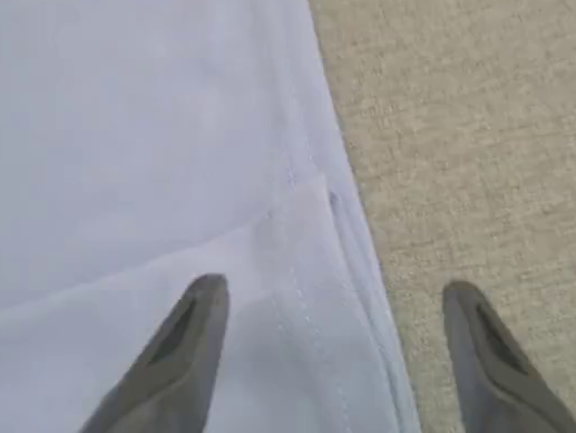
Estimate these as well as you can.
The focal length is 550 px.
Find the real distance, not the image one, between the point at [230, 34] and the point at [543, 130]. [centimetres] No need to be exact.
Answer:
10
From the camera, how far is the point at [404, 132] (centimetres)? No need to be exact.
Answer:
15
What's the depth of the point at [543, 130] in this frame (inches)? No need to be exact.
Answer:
6
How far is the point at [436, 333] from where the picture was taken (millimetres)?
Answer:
128
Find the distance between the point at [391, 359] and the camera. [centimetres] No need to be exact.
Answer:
13
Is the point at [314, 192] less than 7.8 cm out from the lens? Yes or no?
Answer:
no
